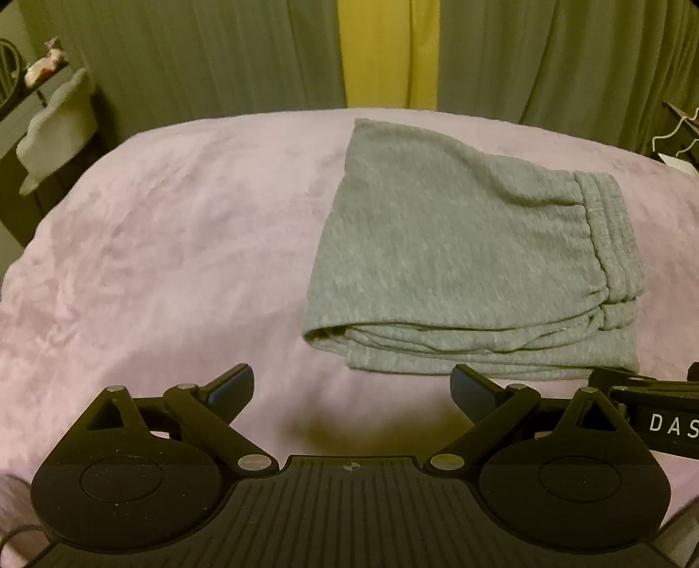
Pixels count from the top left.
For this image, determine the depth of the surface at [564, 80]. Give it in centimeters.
I'd estimate 81.7 centimeters.

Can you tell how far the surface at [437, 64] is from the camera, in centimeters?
90.4 centimeters from the camera.

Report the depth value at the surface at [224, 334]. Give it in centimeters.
29.7 centimeters.

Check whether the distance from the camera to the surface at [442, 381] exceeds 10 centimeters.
yes

